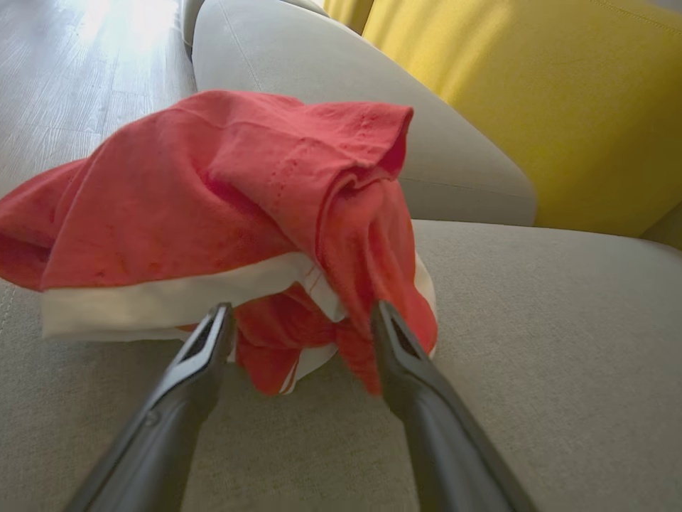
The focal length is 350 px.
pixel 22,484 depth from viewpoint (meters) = 0.143
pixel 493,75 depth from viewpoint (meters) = 0.883
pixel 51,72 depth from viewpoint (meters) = 1.141
